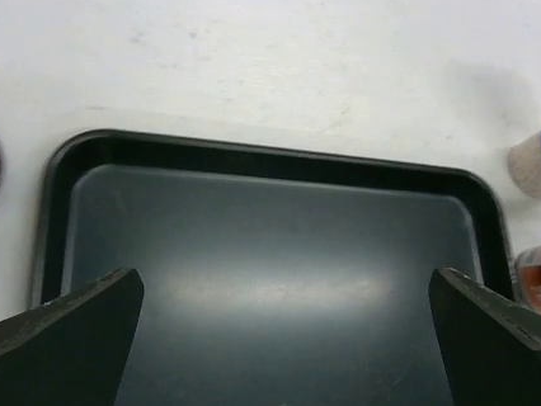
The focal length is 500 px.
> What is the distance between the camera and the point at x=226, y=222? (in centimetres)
34.9
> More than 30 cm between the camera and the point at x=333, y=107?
yes
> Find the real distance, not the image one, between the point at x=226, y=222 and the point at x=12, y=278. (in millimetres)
136
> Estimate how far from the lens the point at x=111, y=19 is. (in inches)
14.9
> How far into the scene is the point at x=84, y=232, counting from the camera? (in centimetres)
31.9
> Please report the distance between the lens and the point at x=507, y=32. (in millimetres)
514
